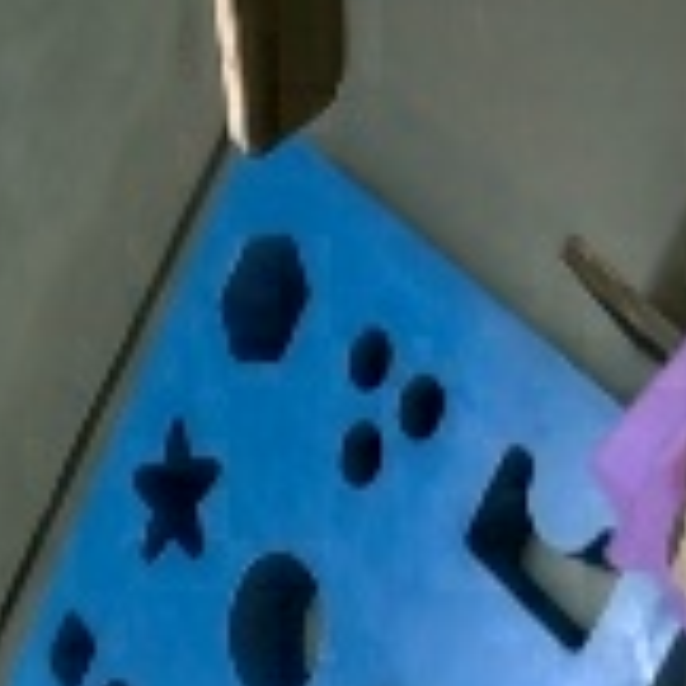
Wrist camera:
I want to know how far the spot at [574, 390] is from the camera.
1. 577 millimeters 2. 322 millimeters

2

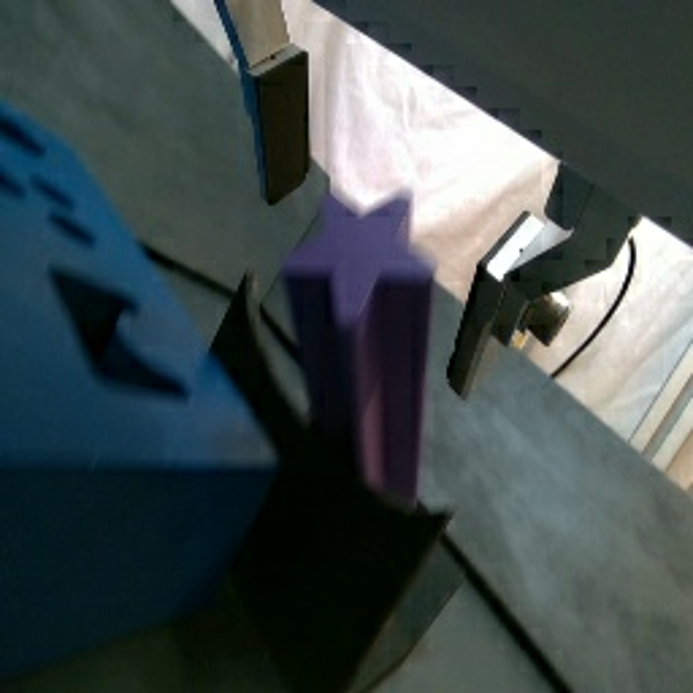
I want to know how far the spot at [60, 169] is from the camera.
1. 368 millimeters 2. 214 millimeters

2

